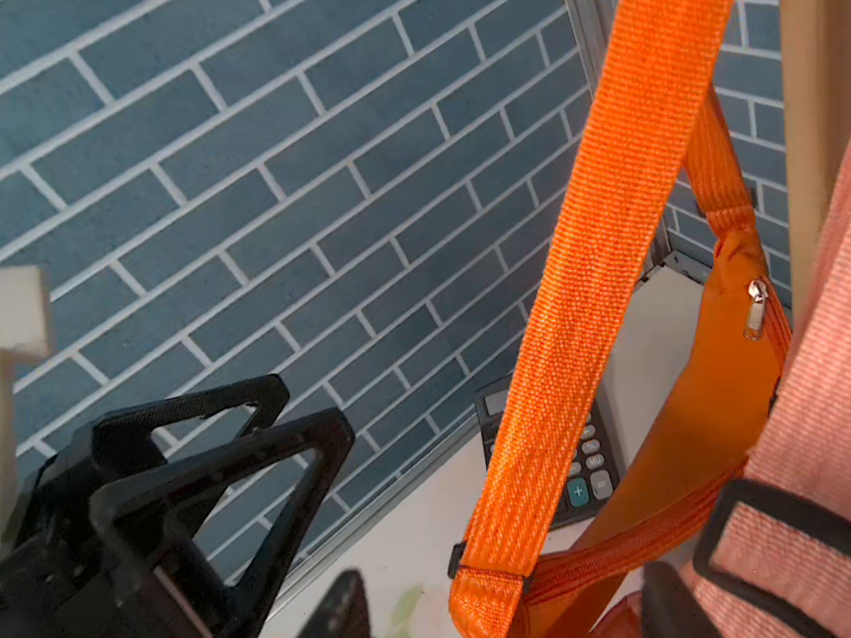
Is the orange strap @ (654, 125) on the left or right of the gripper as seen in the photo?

right

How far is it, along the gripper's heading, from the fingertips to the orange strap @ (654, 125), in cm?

6.7 centimeters

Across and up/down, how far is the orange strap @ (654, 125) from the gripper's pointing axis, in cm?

right 3.6 centimeters, up 5.2 centimeters

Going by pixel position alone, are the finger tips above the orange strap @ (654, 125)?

no

